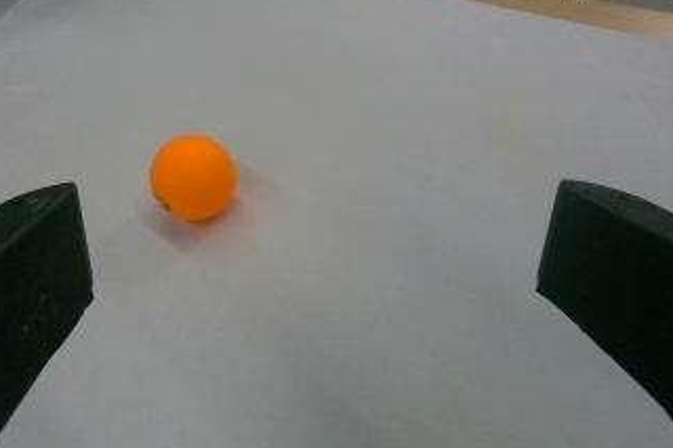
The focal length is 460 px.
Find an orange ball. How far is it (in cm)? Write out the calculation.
Pixel: (194, 167)
Opposite edges: (150, 177), (234, 177)
Size in pixels = 234 - 150 = 84 px
Physical size ~ 3.7 cm
Depth = focal length * physical size / size in pixels = 460 * 3.7 / 84 = 20.3 cm
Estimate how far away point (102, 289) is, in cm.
19.7
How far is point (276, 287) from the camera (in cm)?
19.2
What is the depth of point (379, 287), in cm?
18.8
